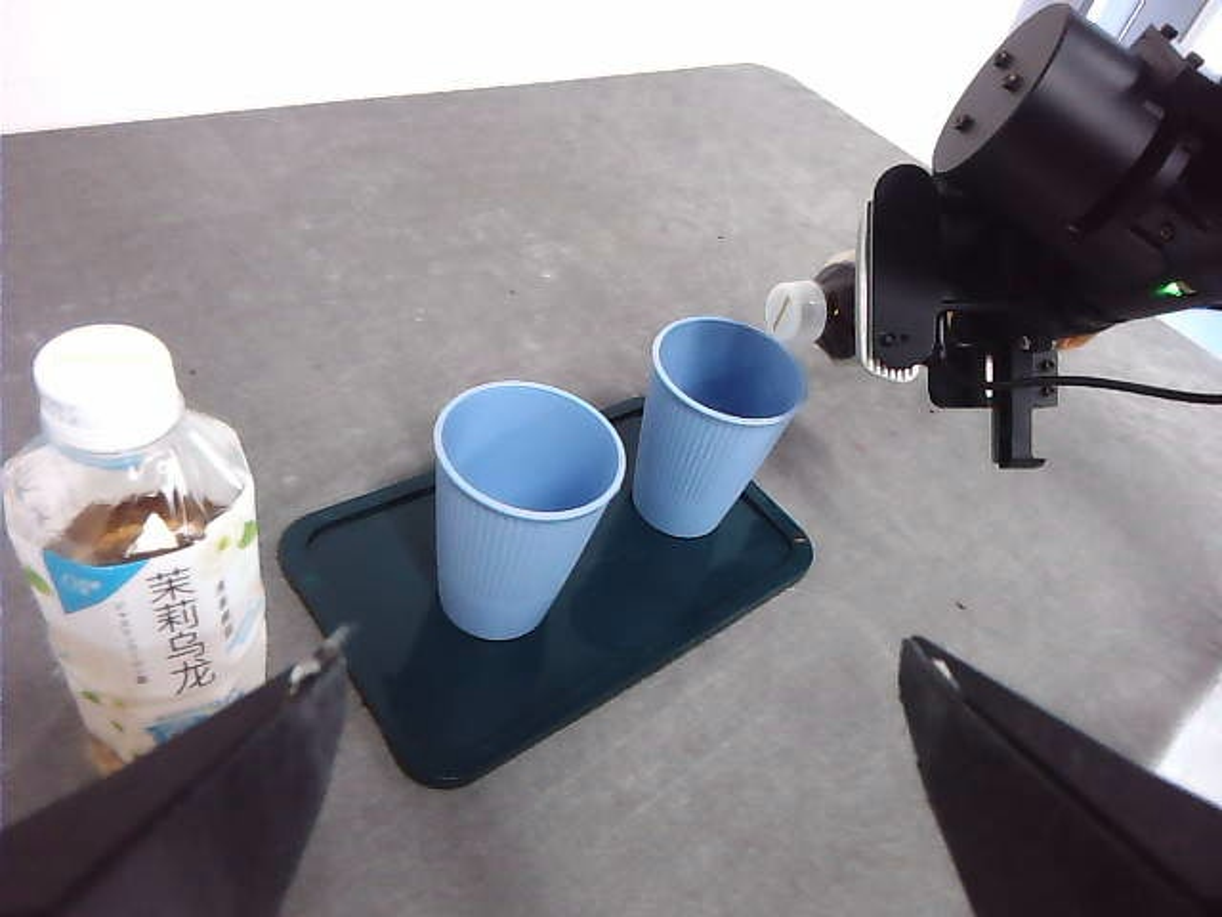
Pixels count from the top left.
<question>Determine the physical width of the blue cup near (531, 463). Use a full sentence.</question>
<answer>To grasp the blue cup near (531, 463), the gripper must open about 0.074 m.</answer>
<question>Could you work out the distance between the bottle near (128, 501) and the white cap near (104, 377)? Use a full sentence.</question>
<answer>The direct distance between the bottle near (128, 501) and the white cap near (104, 377) works out to 0.035 m.</answer>
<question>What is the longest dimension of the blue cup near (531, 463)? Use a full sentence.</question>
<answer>The true length of the blue cup near (531, 463), not its pixel size, is 0.119 m.</answer>
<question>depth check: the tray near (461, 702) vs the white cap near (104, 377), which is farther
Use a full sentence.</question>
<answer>Seen from the camera, of the tray near (461, 702) and the white cap near (104, 377) the further one is the tray.</answer>
